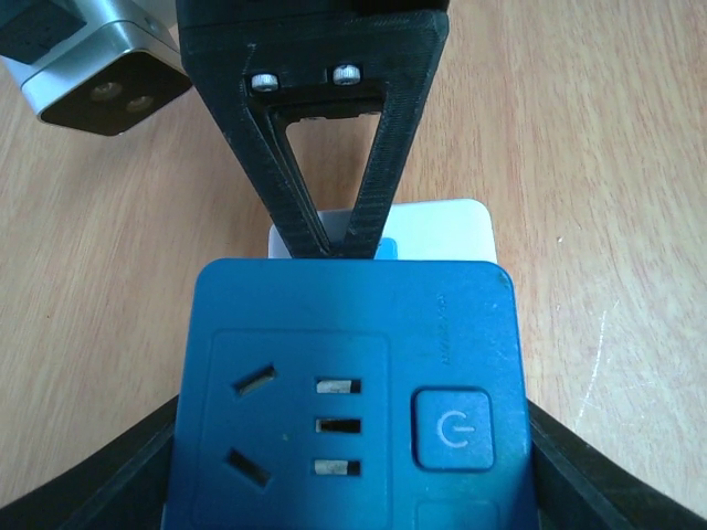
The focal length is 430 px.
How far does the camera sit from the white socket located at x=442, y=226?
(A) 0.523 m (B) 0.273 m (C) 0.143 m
C
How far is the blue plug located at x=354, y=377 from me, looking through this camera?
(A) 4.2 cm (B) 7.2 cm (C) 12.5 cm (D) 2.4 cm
B
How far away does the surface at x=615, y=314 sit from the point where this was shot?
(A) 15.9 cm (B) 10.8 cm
A
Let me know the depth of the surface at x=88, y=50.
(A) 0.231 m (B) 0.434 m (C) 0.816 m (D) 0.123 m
D
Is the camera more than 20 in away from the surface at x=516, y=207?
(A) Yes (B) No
B
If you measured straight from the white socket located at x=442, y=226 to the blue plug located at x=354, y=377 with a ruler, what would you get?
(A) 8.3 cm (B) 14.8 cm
A
